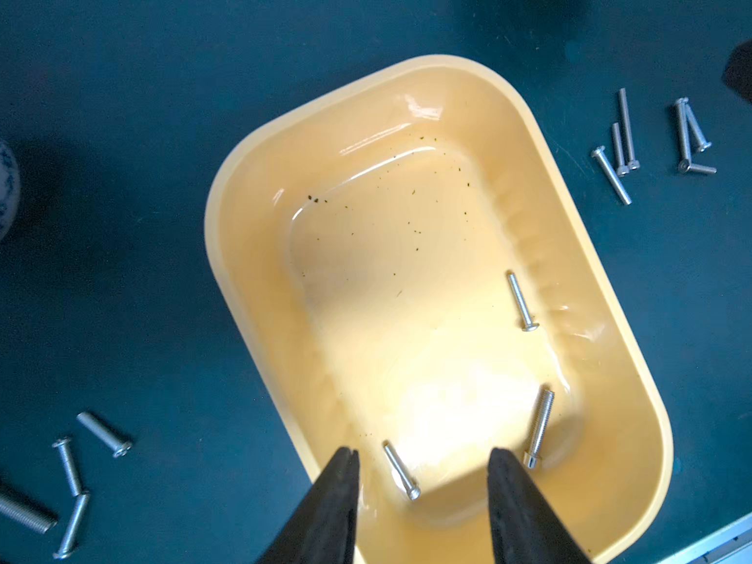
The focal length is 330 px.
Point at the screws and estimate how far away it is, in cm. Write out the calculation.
Pixel: (522, 301)
Edges: (510, 284), (532, 330)
Span in the image = sqrt((532 - 510)^2 + (330 - 284)^2) = 51 px
Actual span ≈ 3.2 cm
Distance from the camera = focal length * actual span / span in the image = 330 * 3.2 / 51 = 20.7 cm
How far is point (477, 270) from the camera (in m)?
0.22
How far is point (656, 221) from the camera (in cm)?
23.3
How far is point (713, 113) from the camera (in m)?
0.24
